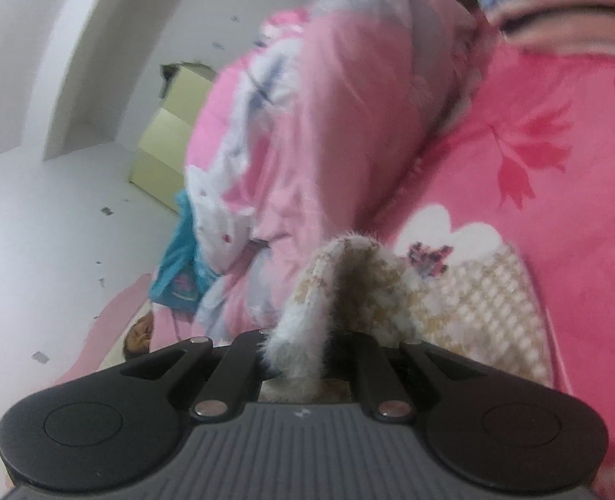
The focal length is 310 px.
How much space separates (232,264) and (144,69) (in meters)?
2.516

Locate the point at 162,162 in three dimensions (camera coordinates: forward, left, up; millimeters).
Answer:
(2117, 1100, 662)

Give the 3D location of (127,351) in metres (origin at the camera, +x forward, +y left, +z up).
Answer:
(1.099, 0.753, -0.428)

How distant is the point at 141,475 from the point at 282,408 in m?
0.033

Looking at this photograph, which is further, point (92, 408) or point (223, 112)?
point (223, 112)

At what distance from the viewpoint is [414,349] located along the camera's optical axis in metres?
0.082

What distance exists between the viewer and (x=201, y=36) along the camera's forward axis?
199.4 centimetres

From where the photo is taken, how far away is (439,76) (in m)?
0.350

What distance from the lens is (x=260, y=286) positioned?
675mm

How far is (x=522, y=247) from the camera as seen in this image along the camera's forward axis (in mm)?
208

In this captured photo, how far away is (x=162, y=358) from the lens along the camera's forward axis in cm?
7.5

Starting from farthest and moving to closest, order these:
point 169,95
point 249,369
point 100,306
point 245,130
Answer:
1. point 169,95
2. point 100,306
3. point 245,130
4. point 249,369

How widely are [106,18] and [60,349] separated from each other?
237.3 cm

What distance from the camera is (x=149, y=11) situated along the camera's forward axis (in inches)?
73.55

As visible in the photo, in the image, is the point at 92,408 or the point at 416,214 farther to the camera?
the point at 416,214

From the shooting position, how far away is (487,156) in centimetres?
29.8

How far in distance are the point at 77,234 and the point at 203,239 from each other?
151.4 centimetres

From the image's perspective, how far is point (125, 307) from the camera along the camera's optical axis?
146.5cm

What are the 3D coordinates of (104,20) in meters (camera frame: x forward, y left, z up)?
(1.532, 1.574, 1.800)

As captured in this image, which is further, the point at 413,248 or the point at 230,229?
the point at 230,229

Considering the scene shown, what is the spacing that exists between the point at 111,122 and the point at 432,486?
3367 mm

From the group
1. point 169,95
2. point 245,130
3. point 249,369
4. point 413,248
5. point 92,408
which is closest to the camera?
point 92,408

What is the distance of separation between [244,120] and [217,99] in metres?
0.159
